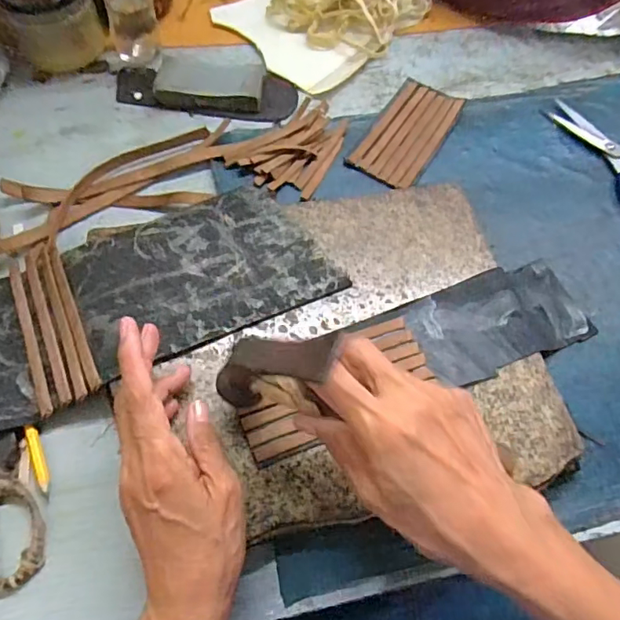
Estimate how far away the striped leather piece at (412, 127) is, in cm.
53.1
